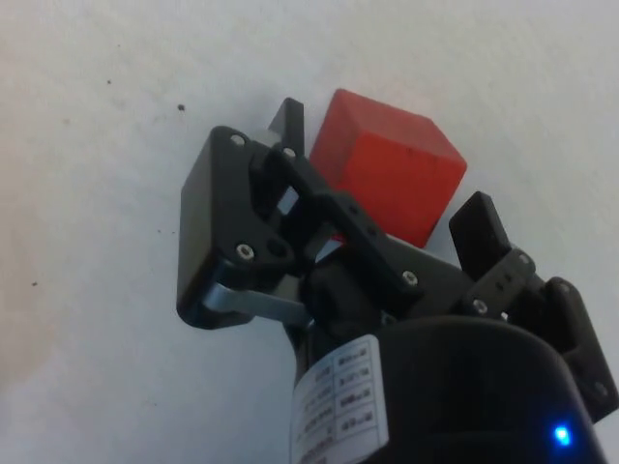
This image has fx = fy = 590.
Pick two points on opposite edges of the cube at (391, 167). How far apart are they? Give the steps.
Physical size ≈ 6.7 cm
Opposite edges: (319, 131), (452, 198)
Apparent size = √((452 - 319)² + (198 - 131)²) = 149 px
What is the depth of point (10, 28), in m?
0.228
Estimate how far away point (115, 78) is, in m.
0.244
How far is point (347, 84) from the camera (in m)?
0.261
